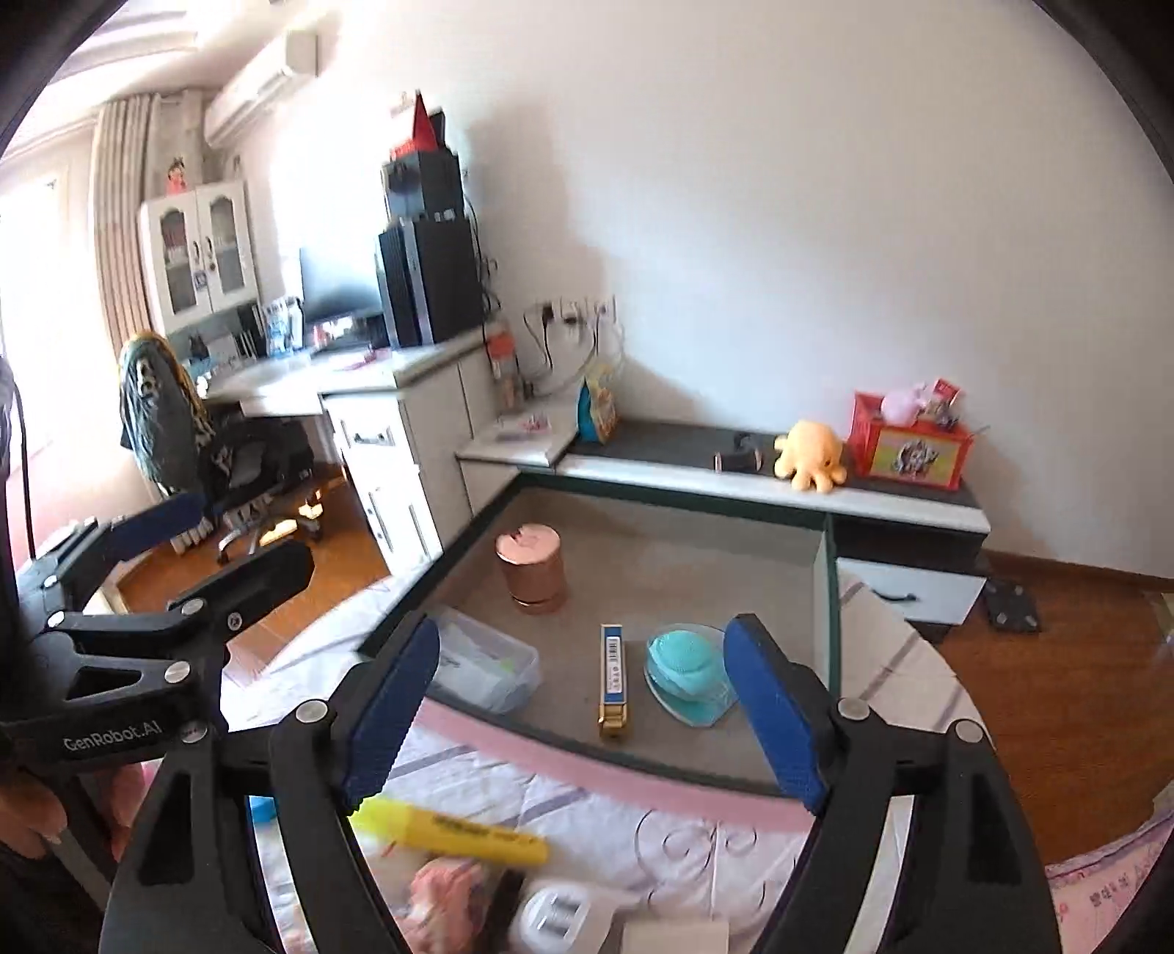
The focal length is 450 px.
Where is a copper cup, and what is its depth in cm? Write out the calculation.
Position in the image: (532, 551)
Opposite edges: (525, 525), (536, 614)
Span in the image = sqrt((536 - 525)^2 + (614 - 525)^2) = 90 px
True span: about 6.9 cm
Depth = focal length * true span / span in the image = 450 * 6.9 / 90 = 34.5 cm
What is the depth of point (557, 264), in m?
1.250
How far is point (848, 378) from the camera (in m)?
1.112
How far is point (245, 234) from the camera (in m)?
1.539
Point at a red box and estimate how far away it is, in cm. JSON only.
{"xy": [927, 455], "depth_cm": 93.3}
